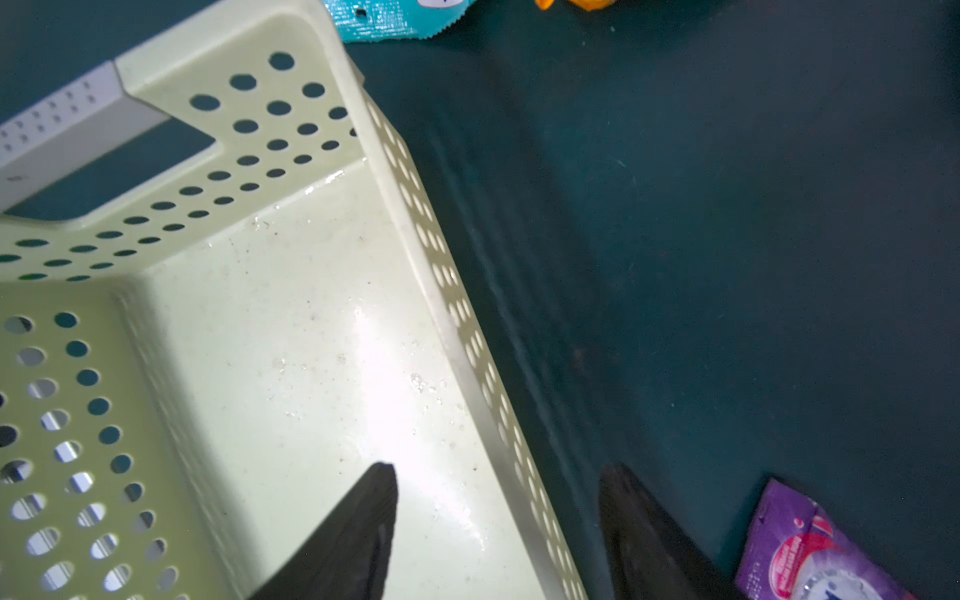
If the image were rotated by four quarter turns, would the purple candy bag at (x=801, y=561) sit on the right or left?
A: right
B: left
Answer: A
A person stands in front of the camera, facing it. Which of their hands, left or right, is nearer to the basket at (x=244, y=344)?
A: left
B: right
Answer: B
